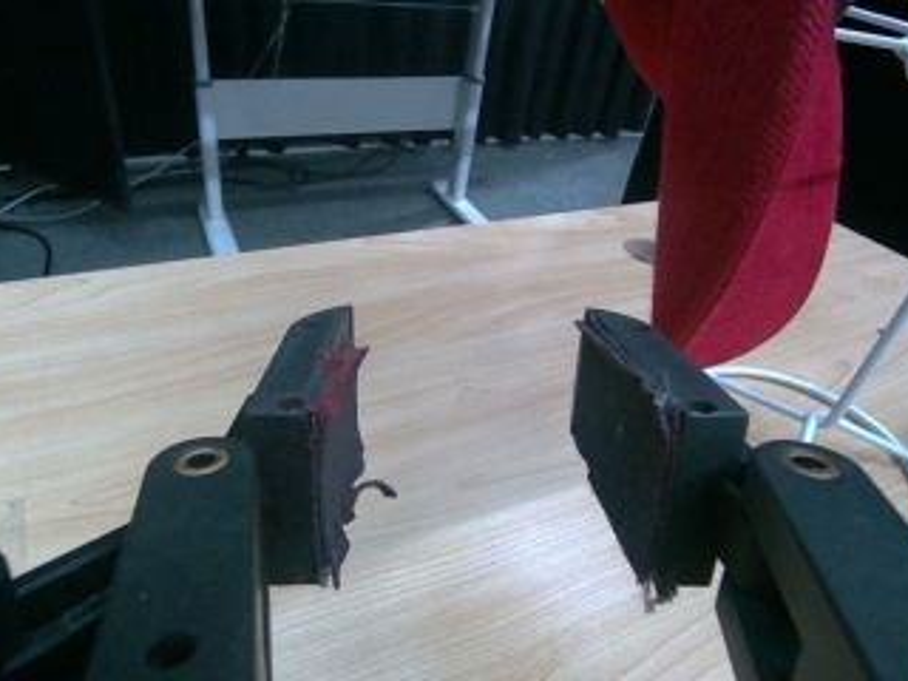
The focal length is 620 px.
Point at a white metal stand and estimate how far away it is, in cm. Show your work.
Location: (276, 106)
Edges: (200, 127), (475, 127)
Size in the image = 475 − 200 = 275 px
Physical size ≈ 74.5 cm
Distance = focal length × physical size / size in the image = 620 × 74.5 / 275 = 168.0 cm
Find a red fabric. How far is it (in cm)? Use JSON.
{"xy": [736, 61], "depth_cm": 10.5}
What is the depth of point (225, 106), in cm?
152.1
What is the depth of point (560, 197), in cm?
209.8
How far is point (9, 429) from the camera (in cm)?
29.5
